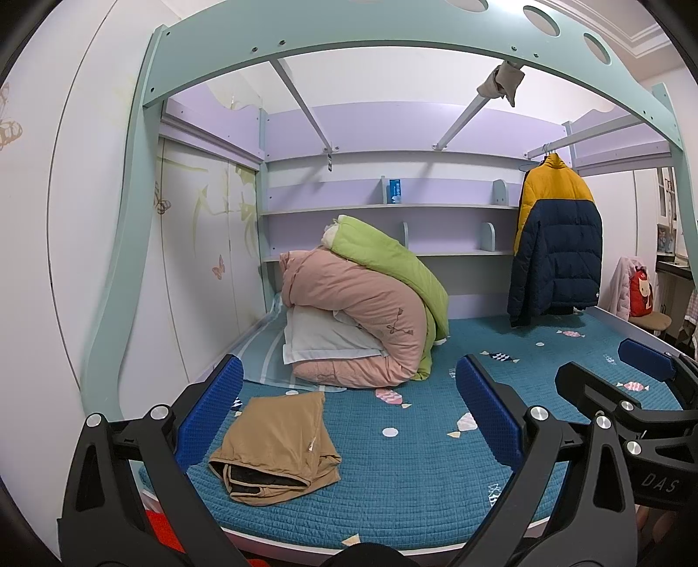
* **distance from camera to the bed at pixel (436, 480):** 462 mm
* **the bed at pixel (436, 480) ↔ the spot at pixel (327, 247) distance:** 798 mm
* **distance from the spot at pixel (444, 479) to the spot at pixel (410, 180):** 1314 mm
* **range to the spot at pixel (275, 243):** 1436 mm
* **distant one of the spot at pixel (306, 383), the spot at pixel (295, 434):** the spot at pixel (306, 383)
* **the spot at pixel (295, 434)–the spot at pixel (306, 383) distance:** 376 mm
